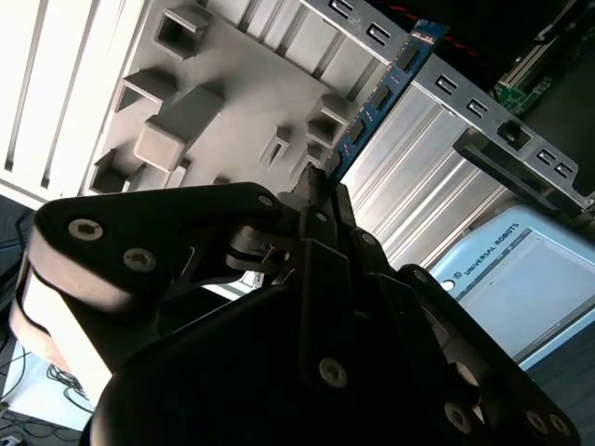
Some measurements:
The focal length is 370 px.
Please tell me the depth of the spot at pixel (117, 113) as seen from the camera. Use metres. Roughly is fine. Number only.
0.37
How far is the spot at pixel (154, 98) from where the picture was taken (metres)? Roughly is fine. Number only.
0.32
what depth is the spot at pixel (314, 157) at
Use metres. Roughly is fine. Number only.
0.36
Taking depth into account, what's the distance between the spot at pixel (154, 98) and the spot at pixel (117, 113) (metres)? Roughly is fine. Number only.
0.07
